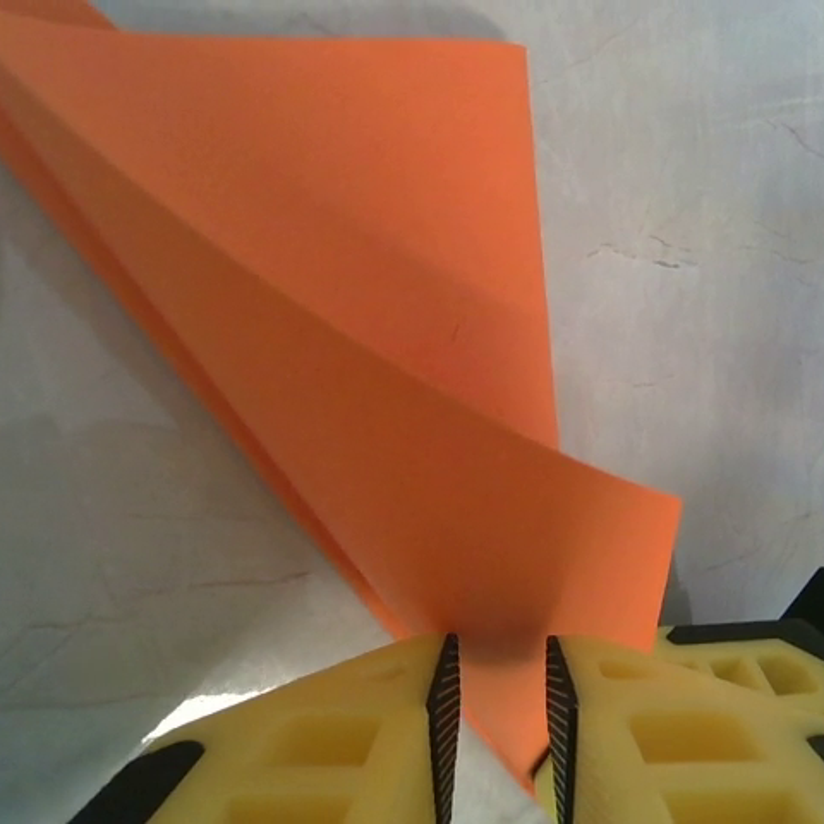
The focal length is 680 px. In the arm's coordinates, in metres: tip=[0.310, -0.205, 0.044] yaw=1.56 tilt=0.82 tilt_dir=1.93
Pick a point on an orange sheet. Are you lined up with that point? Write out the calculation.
Orange sheet: at (306, 210)
Where the gripper would land if lowered straight down: (455, 644)
Offset right in the image ≈ -0.014 m
Offset up in the image ≈ 0.062 m
Image right, in the arm's axes = (cos(yaw), sin(yaw)) = (cos(1.56), sin(1.56)) = (0.011, 1.000)
Image up, in the arm's axes = (-sin(yaw), cos(yaw)) = (-1.000, 0.011)
Move = offset right × image right + offset up × image up = -0.014 × (0.011, 1.000) + 0.062 × (-1.000, 0.011) = (-0.062, -0.013) m
Goal = tip + move = (0.310, -0.205) + (-0.062, -0.013) = (0.248, -0.218) m
Length of the move = √((-0.062)² + (-0.013)²) = 0.063 m
Lined up (within 0.02 m)? 0.063 ≥ 0.02, so no
